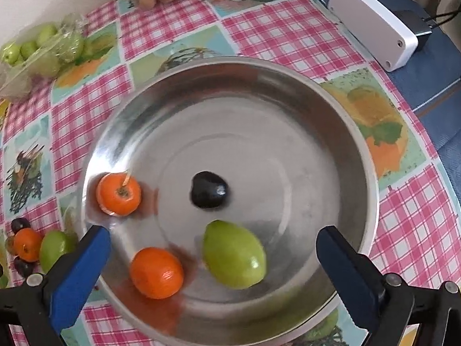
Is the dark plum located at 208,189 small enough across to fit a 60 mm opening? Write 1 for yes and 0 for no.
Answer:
1
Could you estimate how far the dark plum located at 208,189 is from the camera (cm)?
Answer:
17.8 cm
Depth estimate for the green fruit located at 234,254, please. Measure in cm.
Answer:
14.7 cm
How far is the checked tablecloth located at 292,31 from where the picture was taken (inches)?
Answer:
9.4 in
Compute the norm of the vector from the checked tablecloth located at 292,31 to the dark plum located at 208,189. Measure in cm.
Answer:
19.9 cm
